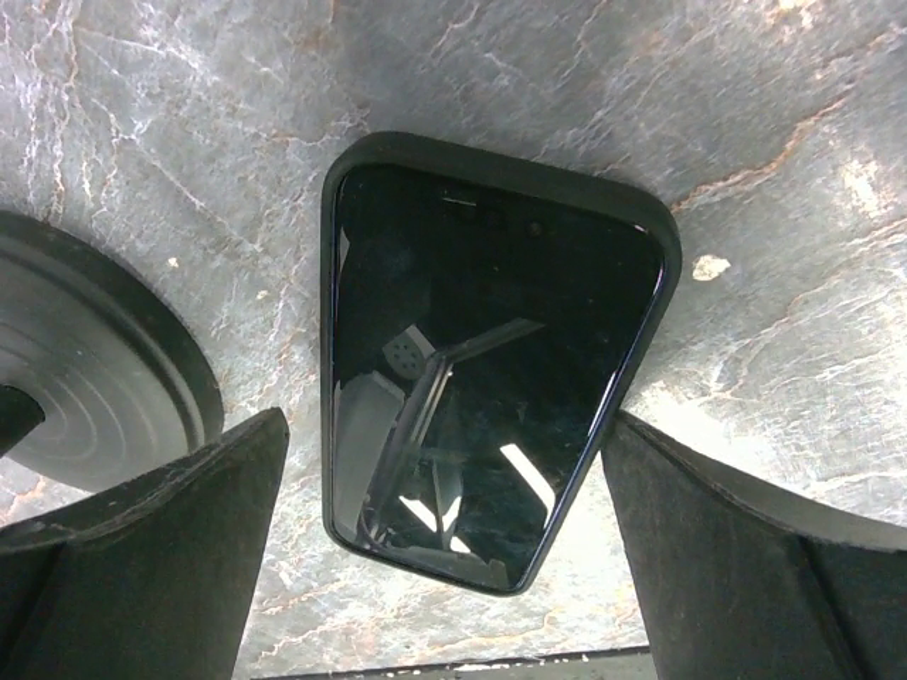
Left of the end effector or right of it, where's the phone seen at column 499, row 286?
=> The answer is right.
Range to the phone seen at column 499, row 286 in cm? A rough figure will do.
=> About 12cm.
